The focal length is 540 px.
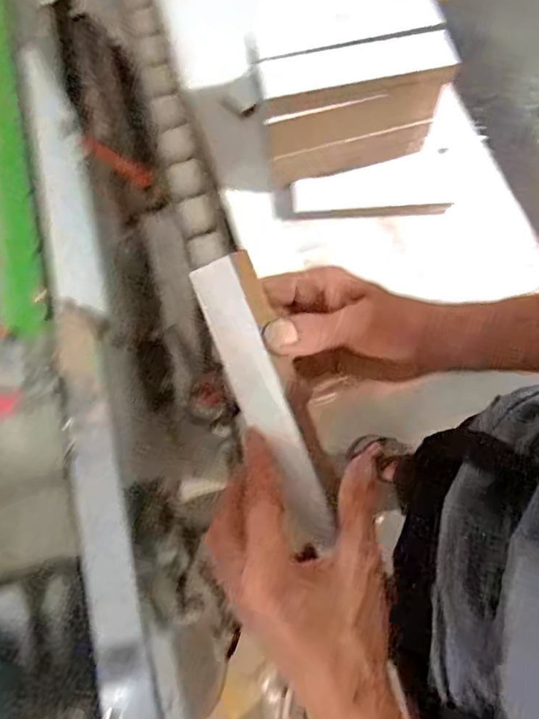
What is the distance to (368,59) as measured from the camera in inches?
19.18

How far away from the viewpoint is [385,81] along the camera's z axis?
488 millimetres

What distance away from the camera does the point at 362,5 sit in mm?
799

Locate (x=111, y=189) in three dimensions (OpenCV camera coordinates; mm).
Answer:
(-194, -216, 681)

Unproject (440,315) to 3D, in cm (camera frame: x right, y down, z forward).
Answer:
(11.6, -3.1, 35.2)

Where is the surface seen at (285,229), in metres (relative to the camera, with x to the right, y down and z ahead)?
(0.021, -0.160, 0.639)

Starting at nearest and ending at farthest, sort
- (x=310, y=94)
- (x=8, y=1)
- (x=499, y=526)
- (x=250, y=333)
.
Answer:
1. (x=250, y=333)
2. (x=499, y=526)
3. (x=310, y=94)
4. (x=8, y=1)

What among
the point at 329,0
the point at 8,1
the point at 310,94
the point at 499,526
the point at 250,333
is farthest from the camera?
the point at 329,0

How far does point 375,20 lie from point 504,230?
45.8 cm

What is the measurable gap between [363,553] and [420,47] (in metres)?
0.47

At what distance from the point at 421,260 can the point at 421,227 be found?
0.04 m

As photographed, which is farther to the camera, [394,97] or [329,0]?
[329,0]

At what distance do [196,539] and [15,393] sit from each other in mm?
238

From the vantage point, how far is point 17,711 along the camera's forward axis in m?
0.41

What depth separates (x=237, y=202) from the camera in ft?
2.18

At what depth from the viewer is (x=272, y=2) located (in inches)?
33.22

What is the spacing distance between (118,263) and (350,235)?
0.996ft

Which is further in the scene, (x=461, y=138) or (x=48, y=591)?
(x=461, y=138)

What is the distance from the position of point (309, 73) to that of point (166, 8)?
1.722 feet

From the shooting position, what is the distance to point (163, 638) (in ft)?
1.66

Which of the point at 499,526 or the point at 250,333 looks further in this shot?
the point at 499,526

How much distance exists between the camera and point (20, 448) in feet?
1.49

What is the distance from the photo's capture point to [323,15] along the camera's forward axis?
84.1cm
